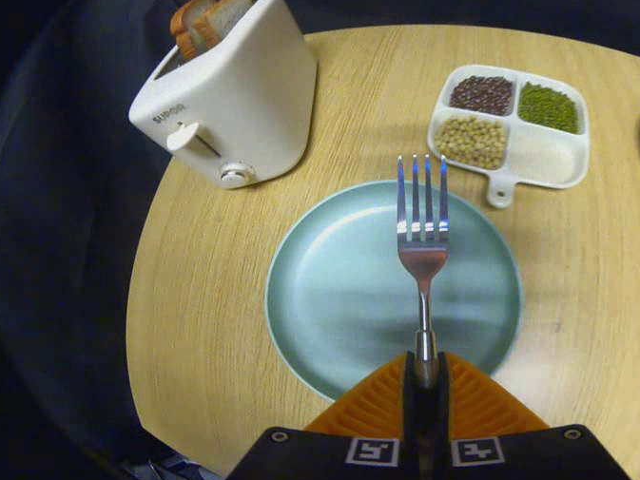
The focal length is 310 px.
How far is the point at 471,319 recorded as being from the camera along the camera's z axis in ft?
0.700

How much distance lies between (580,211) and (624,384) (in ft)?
0.645

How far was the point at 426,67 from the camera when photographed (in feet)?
1.086

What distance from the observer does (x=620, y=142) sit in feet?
0.662

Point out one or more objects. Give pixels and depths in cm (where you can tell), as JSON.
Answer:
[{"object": "white toaster", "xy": [229, 100], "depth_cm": 20.9}, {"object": "pale blue plate", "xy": [329, 295], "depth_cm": 26.6}, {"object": "metal fork", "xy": [422, 243]}]

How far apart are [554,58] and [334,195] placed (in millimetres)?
381

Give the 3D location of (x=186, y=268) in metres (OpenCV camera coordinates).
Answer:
(-0.164, 0.038, 0.352)

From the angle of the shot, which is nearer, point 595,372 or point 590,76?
point 595,372

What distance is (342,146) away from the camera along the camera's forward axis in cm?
32.5

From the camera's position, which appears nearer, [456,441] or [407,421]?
[456,441]

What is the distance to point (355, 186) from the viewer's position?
25.9 cm

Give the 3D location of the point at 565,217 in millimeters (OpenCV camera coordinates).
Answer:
(213, -23, 212)

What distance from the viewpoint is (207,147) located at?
0.815 feet

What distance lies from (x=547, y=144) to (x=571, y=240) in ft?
0.368

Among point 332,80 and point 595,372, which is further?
point 332,80

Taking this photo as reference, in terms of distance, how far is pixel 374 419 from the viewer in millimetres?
87

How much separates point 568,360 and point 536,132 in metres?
0.251

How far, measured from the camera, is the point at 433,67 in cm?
32.8
